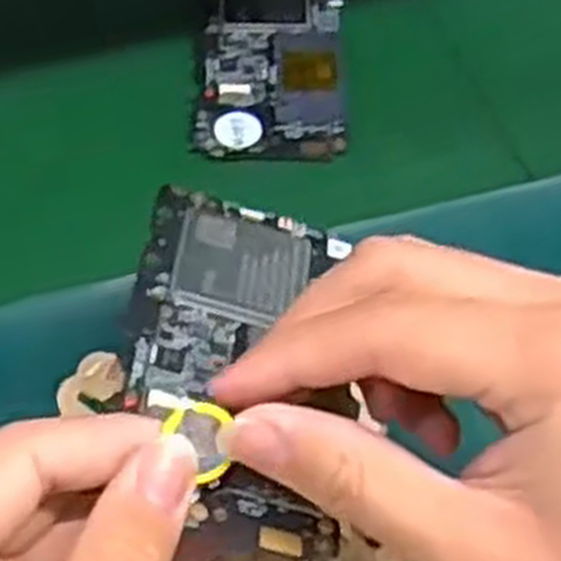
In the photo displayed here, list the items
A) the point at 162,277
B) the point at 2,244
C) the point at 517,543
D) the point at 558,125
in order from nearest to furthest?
the point at 517,543, the point at 162,277, the point at 2,244, the point at 558,125

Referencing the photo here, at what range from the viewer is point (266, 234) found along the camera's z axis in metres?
0.351

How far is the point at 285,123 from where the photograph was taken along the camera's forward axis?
1.535 feet

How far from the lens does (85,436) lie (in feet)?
0.852

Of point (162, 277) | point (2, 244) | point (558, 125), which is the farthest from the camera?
point (558, 125)

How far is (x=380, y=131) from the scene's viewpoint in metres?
0.470

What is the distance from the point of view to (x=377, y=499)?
0.842 feet

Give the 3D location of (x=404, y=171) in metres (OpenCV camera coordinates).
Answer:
(0.052, -0.046, 0.462)

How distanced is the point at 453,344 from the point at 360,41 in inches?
10.73

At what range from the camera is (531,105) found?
487mm

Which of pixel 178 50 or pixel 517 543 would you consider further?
pixel 178 50

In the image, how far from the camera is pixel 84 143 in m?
0.459

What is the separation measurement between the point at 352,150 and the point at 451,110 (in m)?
0.050

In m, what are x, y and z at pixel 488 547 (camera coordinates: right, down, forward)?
(0.047, 0.060, 0.251)

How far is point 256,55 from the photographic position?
490mm

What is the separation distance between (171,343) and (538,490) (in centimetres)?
11.3

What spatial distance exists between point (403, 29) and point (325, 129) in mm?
69

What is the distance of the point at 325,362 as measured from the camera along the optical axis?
260mm

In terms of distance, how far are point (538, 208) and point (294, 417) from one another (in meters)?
0.214

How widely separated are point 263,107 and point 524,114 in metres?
0.115

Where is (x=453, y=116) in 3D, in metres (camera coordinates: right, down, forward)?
(0.075, -0.072, 0.479)

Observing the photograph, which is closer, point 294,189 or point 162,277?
point 162,277

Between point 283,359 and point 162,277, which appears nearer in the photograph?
point 283,359
